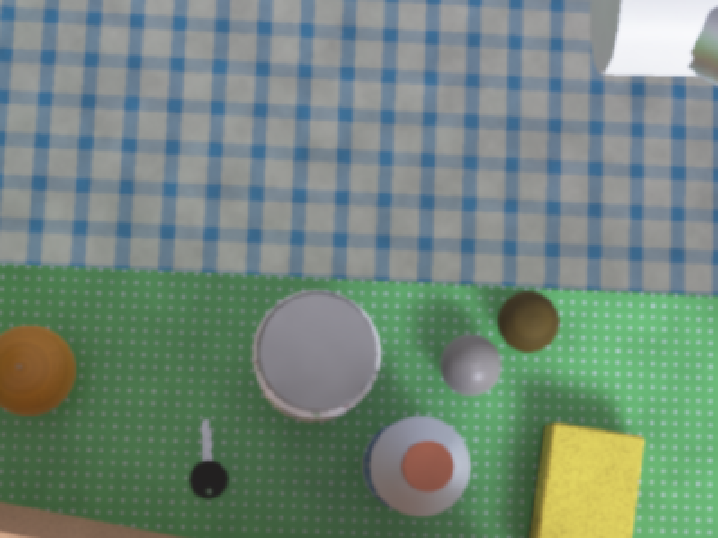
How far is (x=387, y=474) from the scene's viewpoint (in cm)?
80.5

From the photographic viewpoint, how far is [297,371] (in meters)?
0.817

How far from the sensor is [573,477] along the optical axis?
35.19 inches

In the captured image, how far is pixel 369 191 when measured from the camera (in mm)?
1789

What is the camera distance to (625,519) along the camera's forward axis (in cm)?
89.2

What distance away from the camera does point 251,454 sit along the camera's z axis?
3.017 feet

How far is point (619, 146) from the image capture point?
1817 millimetres

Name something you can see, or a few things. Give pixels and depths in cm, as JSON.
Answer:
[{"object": "jar", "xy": [315, 355], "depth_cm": 81.9}, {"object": "bottle", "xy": [416, 466], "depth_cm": 77.5}]
